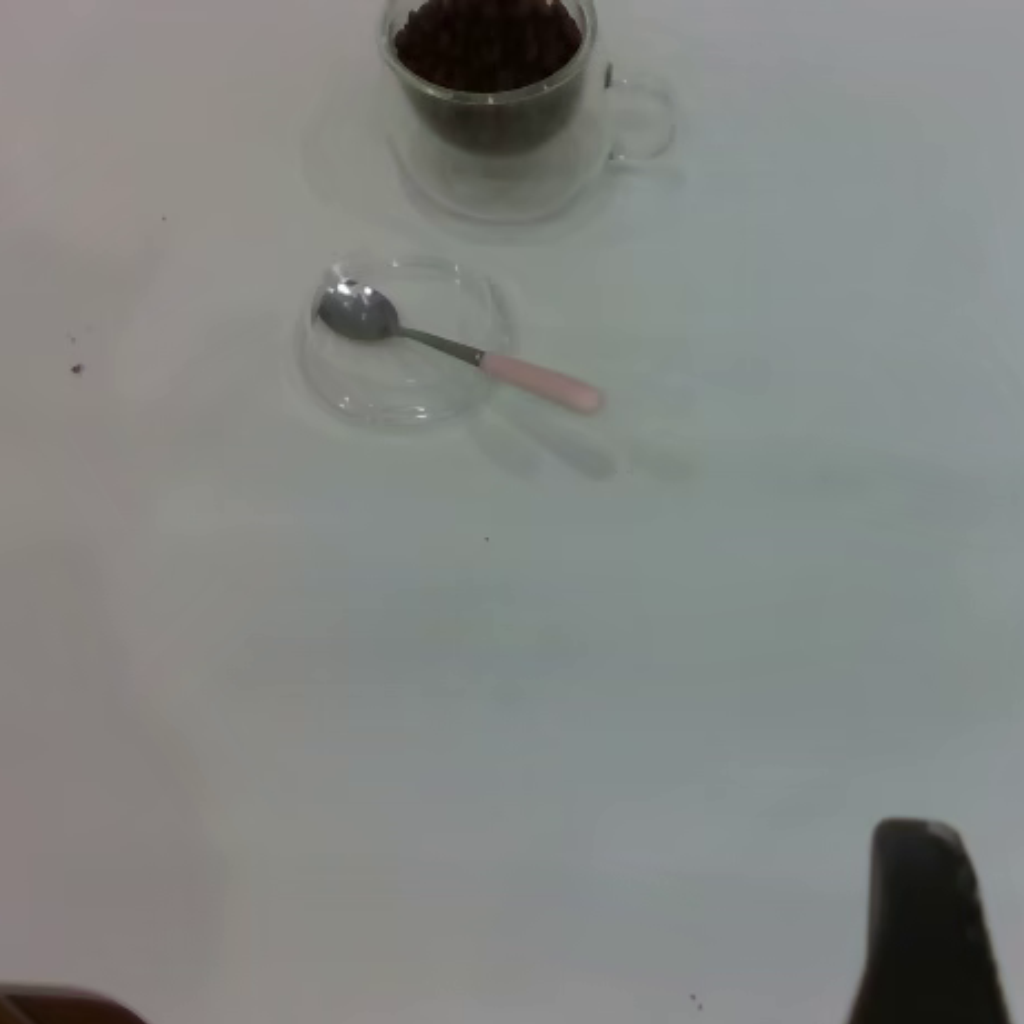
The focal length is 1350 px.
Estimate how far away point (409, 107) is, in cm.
54.9
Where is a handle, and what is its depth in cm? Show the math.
Pixel: (554, 387)
Edge pixels: (482, 356), (601, 405)
Span in pixels = sqrt((601 - 482)**2 + (405 - 356)**2) = 129 px
True span ~ 5.3 cm
Depth = focal length * true span / span in pixels = 1350 * 5.3 / 129 = 55.5 cm
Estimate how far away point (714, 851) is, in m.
0.455
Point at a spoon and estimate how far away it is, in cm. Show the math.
Pixel: (356, 309)
Edge pixels: (319, 299), (594, 387)
Span in pixels = sqrt((594 - 319)**2 + (387 - 299)**2) = 289 px
True span ~ 11.9 cm
Depth = focal length * true span / span in pixels = 1350 * 11.9 / 289 = 55.6 cm
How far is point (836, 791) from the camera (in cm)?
46.6
